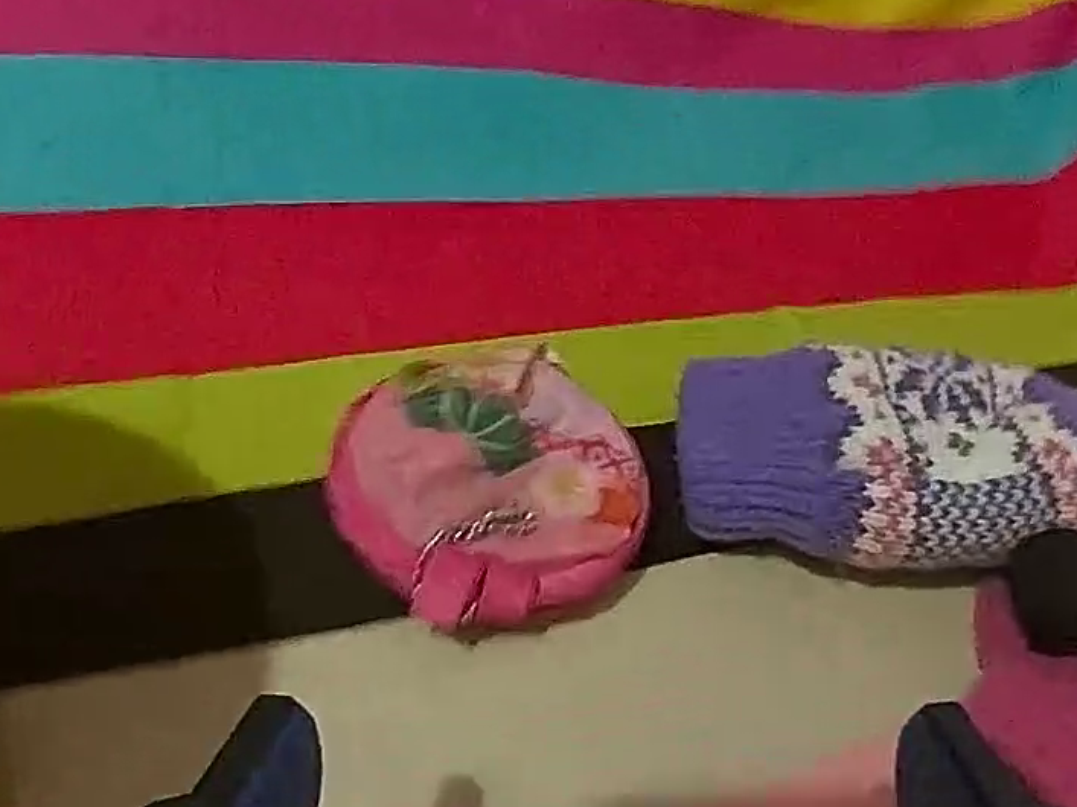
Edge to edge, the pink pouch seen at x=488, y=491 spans 72 mm.
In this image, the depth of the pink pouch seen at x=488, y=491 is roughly 206 mm.
